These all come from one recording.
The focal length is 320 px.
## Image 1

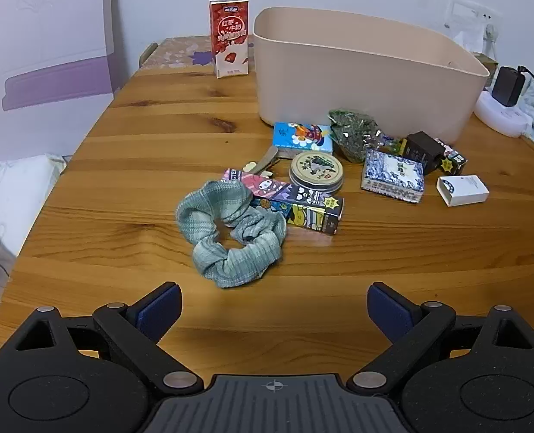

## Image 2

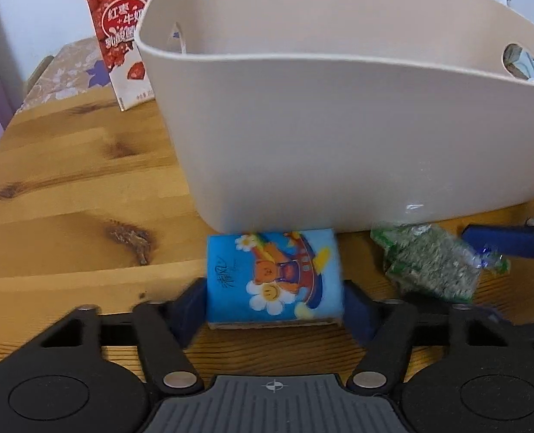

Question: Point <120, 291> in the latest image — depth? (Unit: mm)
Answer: 166mm

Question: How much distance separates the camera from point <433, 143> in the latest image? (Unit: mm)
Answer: 110mm

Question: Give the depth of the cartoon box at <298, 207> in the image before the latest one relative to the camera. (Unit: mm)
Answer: 273mm

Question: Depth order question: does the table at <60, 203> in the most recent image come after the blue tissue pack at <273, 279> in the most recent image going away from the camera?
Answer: yes

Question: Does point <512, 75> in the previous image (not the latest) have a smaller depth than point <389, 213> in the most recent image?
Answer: no

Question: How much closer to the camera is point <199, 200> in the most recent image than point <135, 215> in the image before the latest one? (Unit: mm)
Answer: 139mm

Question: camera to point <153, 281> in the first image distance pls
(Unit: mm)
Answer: 245mm

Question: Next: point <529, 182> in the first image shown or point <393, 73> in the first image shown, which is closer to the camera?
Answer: point <393, 73> in the first image shown

